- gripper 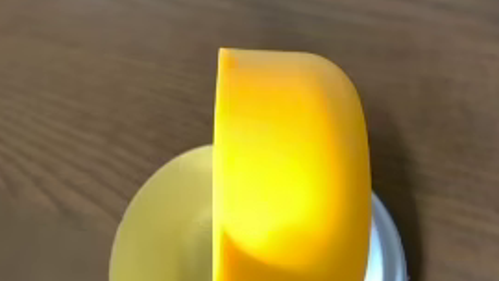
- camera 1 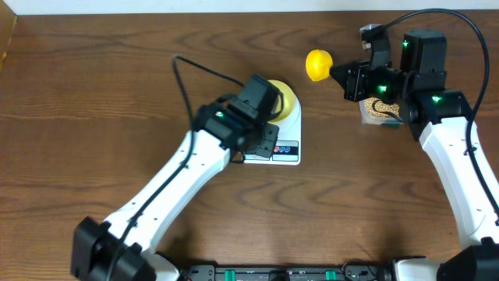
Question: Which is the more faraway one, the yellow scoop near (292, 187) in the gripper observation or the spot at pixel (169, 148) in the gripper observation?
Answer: The spot at pixel (169, 148) in the gripper observation is further away.

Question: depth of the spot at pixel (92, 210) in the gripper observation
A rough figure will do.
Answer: Its depth is about 455 mm.

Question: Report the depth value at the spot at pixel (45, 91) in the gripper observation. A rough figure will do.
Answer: Its depth is about 536 mm.

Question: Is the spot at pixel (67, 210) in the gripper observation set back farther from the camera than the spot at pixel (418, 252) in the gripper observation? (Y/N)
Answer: Y

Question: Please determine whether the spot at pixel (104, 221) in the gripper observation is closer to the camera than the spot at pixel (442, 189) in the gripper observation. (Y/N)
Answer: N

